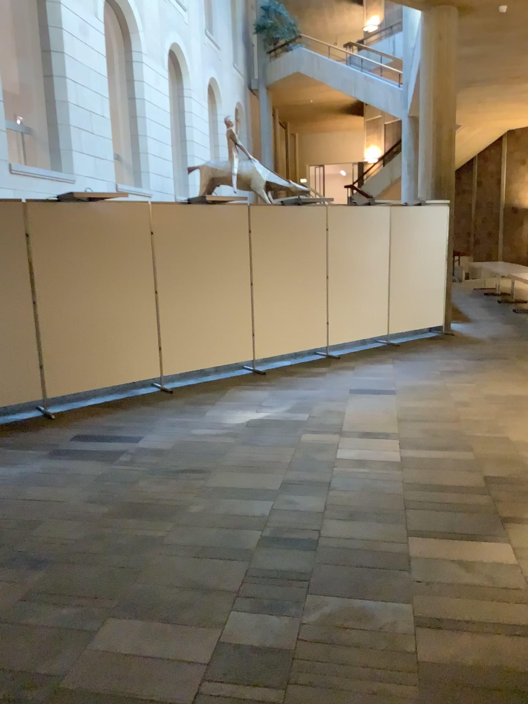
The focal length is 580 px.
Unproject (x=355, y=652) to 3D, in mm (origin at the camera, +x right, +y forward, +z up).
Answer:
(347, 2205, -1161)

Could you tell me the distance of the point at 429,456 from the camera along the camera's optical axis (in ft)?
13.5

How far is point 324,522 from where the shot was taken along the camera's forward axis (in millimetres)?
3215

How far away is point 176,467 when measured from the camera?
4.05 meters

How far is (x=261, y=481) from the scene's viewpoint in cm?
380

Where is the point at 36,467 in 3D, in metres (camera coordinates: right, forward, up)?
(-1.59, 4.09, -0.86)

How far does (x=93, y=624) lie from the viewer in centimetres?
241

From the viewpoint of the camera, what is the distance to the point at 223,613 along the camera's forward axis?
2463mm

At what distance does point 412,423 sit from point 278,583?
2485mm

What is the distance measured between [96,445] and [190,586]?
2.09 meters

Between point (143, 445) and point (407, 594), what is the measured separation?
2.50m

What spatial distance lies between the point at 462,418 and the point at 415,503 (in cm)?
175

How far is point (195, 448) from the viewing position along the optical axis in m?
4.42

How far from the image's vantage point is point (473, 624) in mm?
2342

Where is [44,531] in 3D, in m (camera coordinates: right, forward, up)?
(-1.20, 3.20, -1.02)

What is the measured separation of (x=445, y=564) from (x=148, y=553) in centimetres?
146

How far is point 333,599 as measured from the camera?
253 centimetres
